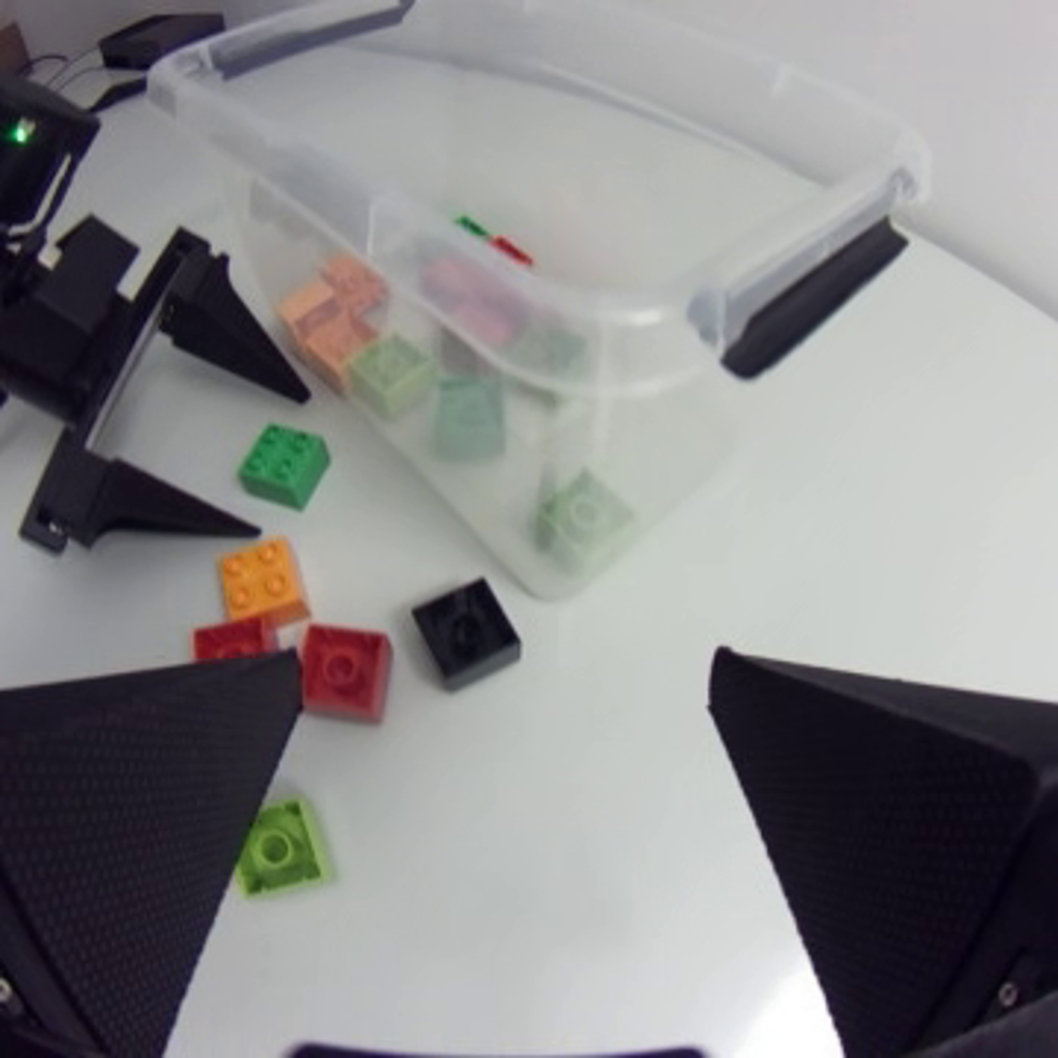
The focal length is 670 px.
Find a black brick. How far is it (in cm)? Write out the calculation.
Pixel: (468, 624)
Edge pixels: (449, 590), (486, 677)
Size in pixels = sqrt((486 - 449)^2 + (677 - 590)^2) = 95 px
True size: about 3.7 cm
Depth = focal length * true size / size in pixels = 670 * 3.7 / 95 = 26.1 cm
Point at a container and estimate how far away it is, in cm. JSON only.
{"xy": [780, 280], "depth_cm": 14.2}
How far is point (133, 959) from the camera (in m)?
0.050
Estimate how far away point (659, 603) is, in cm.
27.6
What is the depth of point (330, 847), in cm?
21.8
